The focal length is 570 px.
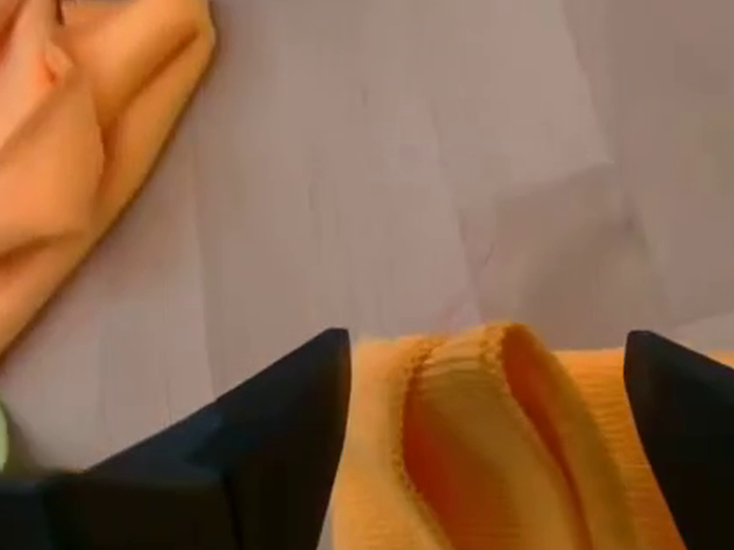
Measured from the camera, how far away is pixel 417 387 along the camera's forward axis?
4.47 inches

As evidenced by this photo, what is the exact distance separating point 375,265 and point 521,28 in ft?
0.29

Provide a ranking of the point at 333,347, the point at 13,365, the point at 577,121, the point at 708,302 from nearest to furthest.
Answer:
the point at 333,347 → the point at 708,302 → the point at 577,121 → the point at 13,365

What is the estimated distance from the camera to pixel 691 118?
150 mm

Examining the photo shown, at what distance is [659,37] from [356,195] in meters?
0.10

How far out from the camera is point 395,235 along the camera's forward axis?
0.586ft

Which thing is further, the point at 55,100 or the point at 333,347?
the point at 55,100

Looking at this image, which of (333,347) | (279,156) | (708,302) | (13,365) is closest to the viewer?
(333,347)

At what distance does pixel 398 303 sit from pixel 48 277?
136 mm

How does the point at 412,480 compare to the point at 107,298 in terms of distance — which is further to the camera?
the point at 107,298

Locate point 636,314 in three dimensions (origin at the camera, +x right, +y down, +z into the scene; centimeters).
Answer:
(7.1, 1.0, 14.4)

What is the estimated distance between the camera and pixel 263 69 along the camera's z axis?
0.716ft

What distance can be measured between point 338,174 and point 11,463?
159 millimetres

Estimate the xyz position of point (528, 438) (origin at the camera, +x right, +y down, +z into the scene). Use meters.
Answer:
(0.032, 0.032, 0.110)

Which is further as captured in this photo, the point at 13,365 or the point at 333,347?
the point at 13,365

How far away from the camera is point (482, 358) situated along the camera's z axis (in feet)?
0.34

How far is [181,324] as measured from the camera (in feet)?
0.67

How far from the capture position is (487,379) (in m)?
0.10

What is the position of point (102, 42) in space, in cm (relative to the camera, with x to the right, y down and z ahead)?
(-9.8, -8.7, 22.4)

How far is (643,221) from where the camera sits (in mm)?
149

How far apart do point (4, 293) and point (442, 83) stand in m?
0.17

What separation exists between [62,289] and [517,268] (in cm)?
17.4

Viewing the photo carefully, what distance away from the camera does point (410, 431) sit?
0.12 metres
